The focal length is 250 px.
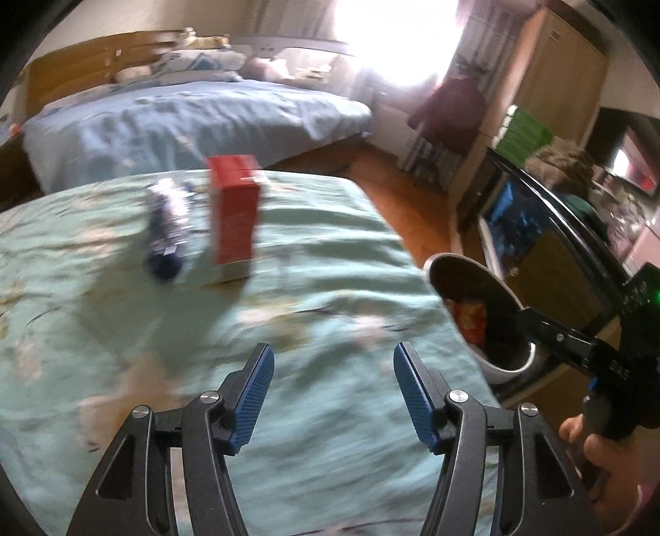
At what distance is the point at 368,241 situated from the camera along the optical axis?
275mm

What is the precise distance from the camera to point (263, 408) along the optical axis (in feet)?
0.450

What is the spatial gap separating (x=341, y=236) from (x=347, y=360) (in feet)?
0.461

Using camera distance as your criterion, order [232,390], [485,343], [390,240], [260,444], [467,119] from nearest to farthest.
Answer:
1. [232,390]
2. [260,444]
3. [390,240]
4. [485,343]
5. [467,119]

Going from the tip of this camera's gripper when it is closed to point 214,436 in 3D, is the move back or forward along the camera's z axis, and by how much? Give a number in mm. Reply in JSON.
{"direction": "back", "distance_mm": 71}

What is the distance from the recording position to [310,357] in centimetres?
16.9

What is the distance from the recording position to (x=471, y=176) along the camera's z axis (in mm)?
1586

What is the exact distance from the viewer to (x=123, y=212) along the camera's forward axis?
206 millimetres

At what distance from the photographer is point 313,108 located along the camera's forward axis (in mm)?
871

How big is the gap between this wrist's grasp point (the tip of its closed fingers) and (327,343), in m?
0.051

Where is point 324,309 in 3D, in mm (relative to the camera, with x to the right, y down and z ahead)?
(-8, 20, 201)

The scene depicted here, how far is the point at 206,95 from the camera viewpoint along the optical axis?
460mm

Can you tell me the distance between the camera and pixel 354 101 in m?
1.395

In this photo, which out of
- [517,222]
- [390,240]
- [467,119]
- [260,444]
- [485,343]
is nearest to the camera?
[260,444]

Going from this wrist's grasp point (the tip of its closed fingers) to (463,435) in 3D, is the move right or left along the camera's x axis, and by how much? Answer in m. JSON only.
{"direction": "right", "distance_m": 0.036}

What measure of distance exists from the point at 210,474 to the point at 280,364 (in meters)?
0.117

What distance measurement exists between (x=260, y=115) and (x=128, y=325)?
67.7cm

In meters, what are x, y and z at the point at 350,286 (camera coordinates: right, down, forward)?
(0.013, 0.002, 0.227)

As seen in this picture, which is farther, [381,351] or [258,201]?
[381,351]

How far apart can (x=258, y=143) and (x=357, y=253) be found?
571 mm

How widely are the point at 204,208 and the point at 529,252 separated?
750 millimetres

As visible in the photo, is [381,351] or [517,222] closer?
[381,351]

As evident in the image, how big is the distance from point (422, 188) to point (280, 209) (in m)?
2.139

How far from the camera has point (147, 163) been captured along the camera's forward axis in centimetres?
33.3

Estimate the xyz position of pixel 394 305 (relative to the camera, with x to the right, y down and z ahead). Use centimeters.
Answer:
(5.3, 2.0, 22.5)

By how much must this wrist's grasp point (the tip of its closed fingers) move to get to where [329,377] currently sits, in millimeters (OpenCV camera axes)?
(-3, 27, 33)

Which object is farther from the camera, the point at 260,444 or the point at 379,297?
the point at 379,297
